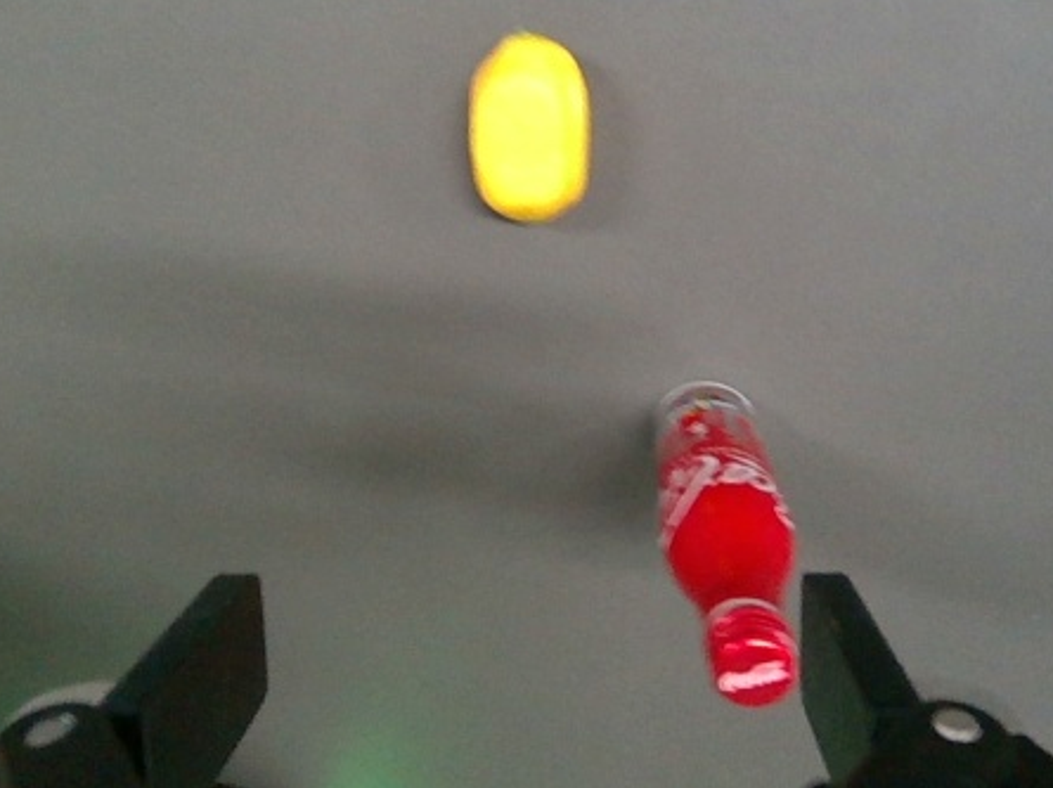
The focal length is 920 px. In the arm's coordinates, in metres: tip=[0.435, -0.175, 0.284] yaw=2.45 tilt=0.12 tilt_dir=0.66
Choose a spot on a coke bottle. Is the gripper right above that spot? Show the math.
Coke bottle: pixel (727, 526)
Where the gripper would land: (576, 241)
Offset right in the picture ≈ 0.058 m
Offset up in the picture ≈ -0.079 m
Picture right, in the arm's axes = (cos(yaw), sin(yaw)) = (cos(2.45), sin(2.45)) = (-0.770, 0.638)
Picture up, in the arm's axes = (-sin(yaw), cos(yaw)) = (-0.638, -0.770)
Move = offset right × picture right + offset up × picture up = 0.058 × (-0.770, 0.638) + (-0.079) × (-0.638, -0.770) = (0.006, 0.098) m
Target = tip + move = (0.435, -0.175) + (0.006, 0.098) = (0.441, -0.077) m
Length of the move = √(0.006² + 0.098²) = 0.098 m
Lined up (within 0.02 m)? 0.098 ≥ 0.02, so no
